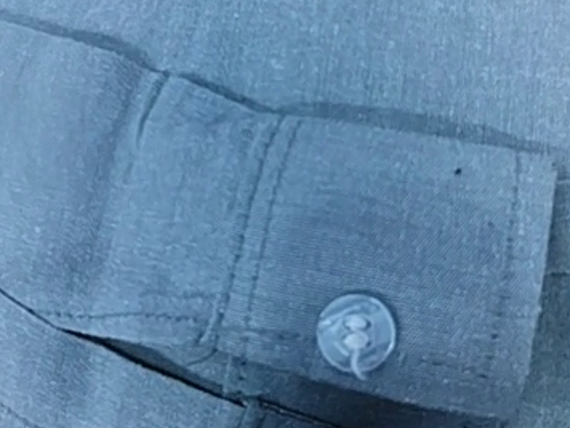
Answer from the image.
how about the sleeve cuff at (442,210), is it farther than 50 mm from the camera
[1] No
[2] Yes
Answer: [2]
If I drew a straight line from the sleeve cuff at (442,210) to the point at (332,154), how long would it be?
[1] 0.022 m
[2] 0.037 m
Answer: [1]
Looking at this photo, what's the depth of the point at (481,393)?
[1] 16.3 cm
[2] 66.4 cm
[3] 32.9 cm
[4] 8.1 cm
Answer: [4]
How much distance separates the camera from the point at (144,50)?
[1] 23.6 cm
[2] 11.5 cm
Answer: [2]
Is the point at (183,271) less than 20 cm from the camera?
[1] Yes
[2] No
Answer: [1]
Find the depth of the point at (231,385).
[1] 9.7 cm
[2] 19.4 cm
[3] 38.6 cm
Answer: [1]
